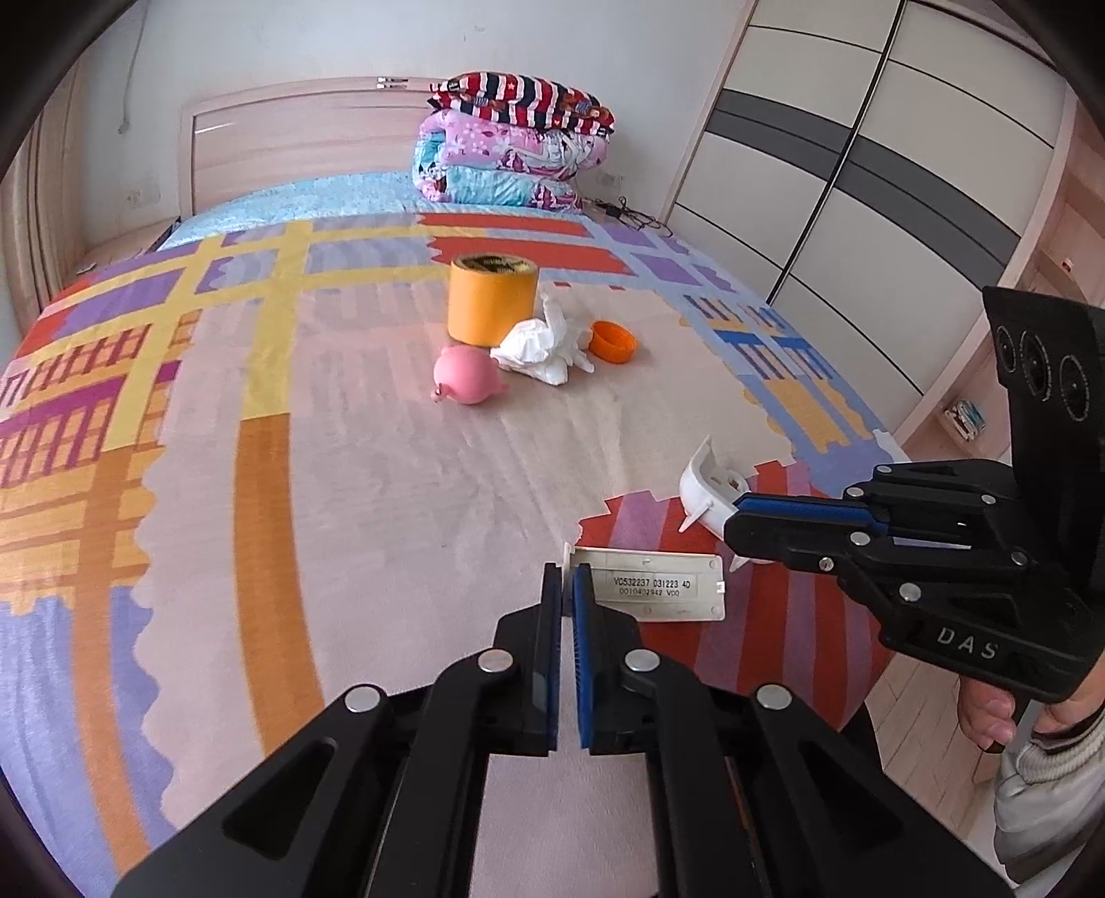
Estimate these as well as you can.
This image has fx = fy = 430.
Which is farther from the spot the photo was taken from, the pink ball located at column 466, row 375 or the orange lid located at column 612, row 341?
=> Comparing the orange lid located at column 612, row 341 and the pink ball located at column 466, row 375, the more distant object is the orange lid.
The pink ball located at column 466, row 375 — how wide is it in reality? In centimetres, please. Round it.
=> Side to side, the width of the pink ball located at column 466, row 375 is about 3 cm.
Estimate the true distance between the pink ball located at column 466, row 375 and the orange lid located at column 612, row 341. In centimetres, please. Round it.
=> distance from the pink ball located at column 466, row 375 to the orange lid located at column 612, row 341 is roughly 11 cm
